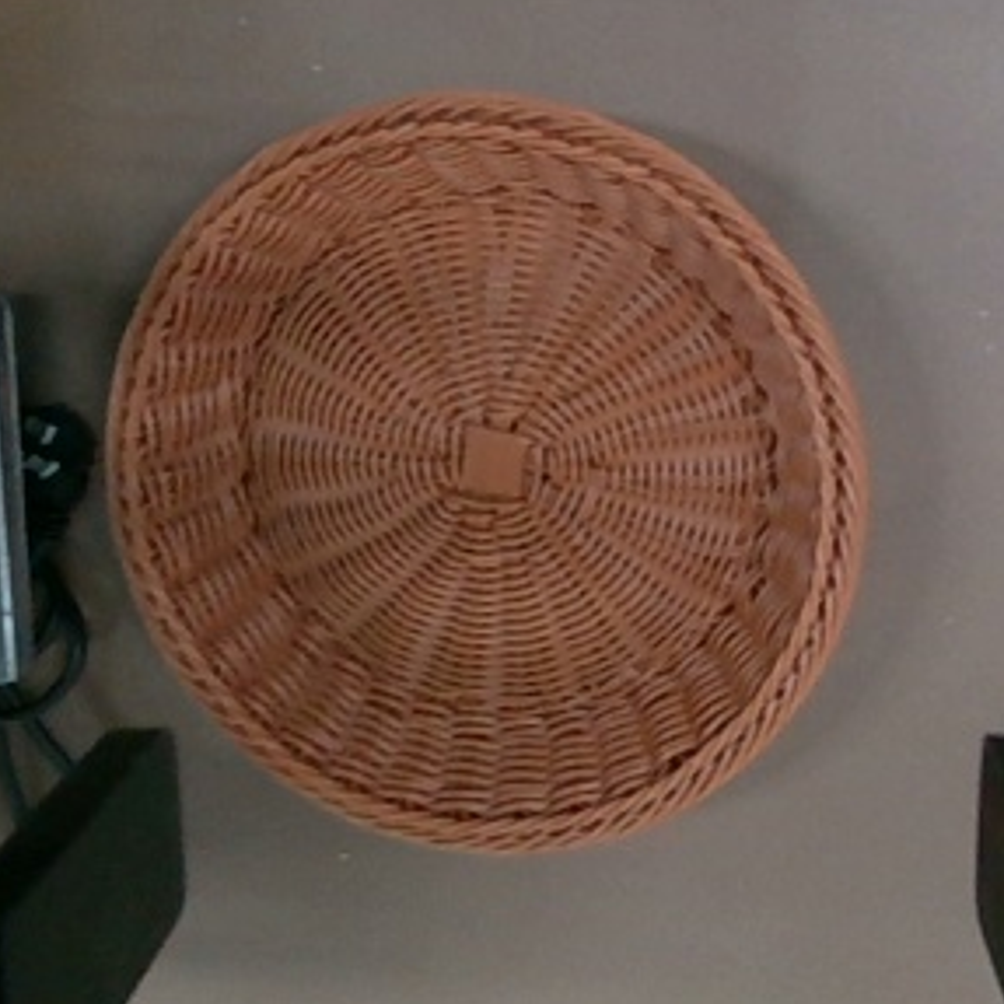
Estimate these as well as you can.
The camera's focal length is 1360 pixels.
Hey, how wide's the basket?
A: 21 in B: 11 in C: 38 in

B

